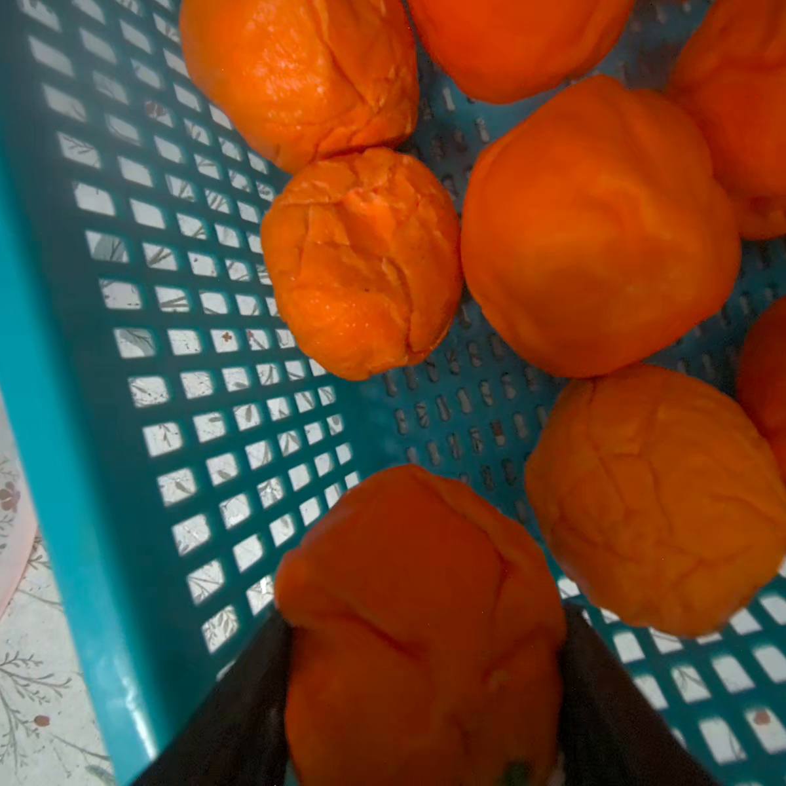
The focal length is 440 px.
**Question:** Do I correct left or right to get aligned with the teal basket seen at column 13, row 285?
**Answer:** left

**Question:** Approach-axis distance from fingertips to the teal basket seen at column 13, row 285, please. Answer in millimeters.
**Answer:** 19 millimeters

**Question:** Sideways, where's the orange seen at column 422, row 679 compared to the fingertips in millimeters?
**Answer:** left 2 millimeters

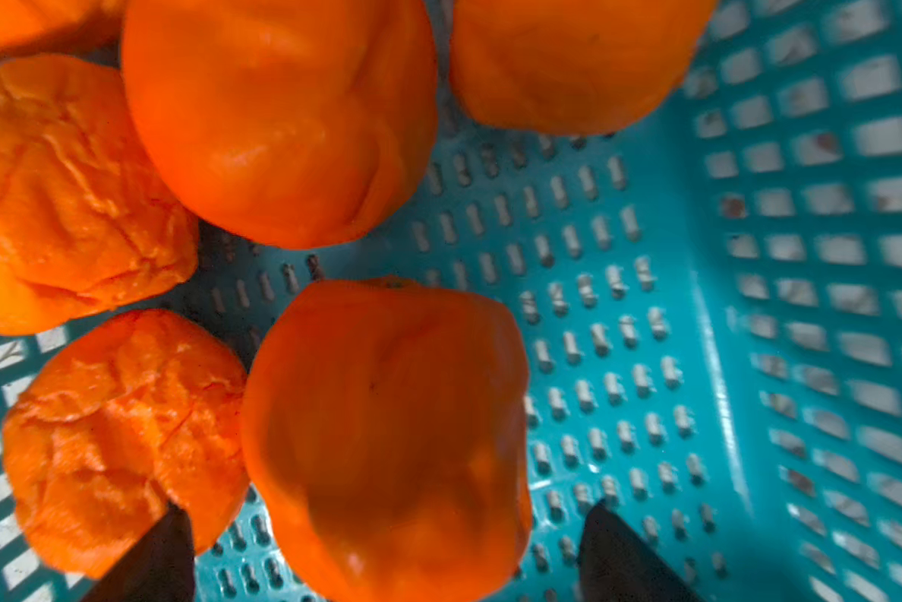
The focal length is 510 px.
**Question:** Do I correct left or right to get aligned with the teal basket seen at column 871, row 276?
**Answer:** right

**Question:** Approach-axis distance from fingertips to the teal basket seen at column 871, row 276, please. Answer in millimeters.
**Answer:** 32 millimeters

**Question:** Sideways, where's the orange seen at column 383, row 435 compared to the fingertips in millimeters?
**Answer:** left 3 millimeters

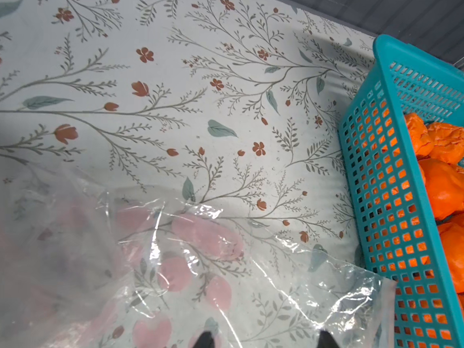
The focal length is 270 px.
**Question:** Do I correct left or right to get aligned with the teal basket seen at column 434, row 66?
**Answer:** right

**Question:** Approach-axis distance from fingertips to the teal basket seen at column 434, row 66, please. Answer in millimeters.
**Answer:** 298 millimeters

